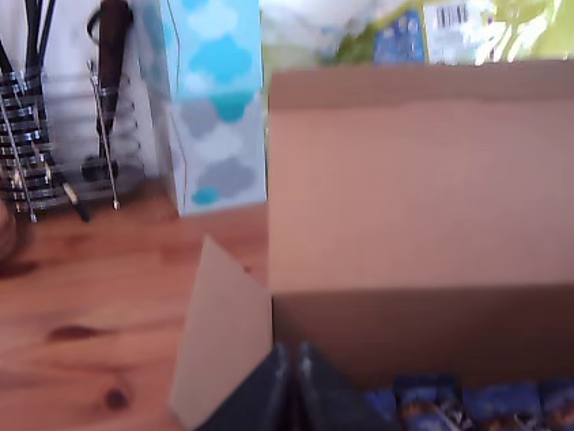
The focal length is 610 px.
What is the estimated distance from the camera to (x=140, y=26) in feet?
1.934

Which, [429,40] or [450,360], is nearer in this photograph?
[450,360]

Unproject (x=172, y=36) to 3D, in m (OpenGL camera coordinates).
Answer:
(-0.098, 0.153, -0.529)

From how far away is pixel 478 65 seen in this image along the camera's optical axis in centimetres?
40.1

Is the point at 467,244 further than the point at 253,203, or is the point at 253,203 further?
the point at 253,203

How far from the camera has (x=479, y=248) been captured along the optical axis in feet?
1.130

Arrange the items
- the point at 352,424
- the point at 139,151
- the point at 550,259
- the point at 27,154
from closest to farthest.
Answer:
1. the point at 352,424
2. the point at 550,259
3. the point at 27,154
4. the point at 139,151

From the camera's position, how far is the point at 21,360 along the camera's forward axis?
1.368 feet

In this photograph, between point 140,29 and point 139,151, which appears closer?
point 140,29

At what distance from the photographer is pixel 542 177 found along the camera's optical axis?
370 mm

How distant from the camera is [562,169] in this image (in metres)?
0.372

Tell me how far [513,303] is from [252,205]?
356mm

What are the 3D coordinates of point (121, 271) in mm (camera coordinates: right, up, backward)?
(-143, -48, -529)

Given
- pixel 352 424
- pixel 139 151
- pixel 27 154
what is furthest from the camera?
pixel 139 151

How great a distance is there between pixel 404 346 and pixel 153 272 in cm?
25.4

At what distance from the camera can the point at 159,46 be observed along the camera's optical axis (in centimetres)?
54.6

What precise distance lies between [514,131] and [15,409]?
0.355m

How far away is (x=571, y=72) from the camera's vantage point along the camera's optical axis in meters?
0.401

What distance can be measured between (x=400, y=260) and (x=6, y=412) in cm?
25.5

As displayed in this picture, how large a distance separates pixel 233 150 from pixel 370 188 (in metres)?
0.275

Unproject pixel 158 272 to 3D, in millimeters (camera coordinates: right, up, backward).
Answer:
(-110, -49, -524)

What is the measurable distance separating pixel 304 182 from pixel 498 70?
0.150m

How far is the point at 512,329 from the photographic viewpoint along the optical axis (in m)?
0.338
